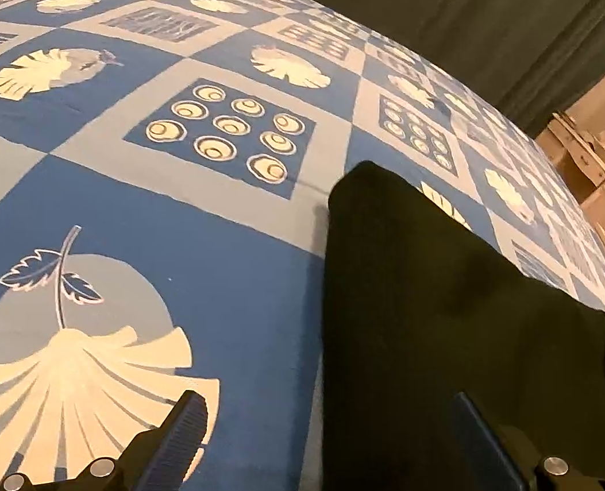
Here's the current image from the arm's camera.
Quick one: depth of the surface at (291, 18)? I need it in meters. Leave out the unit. 0.784
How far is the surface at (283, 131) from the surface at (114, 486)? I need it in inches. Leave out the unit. 13.0
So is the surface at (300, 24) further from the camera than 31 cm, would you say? Yes.
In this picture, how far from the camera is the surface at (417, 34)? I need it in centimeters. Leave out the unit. 236.7
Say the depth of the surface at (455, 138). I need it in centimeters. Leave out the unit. 62.5
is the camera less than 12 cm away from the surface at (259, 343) No.
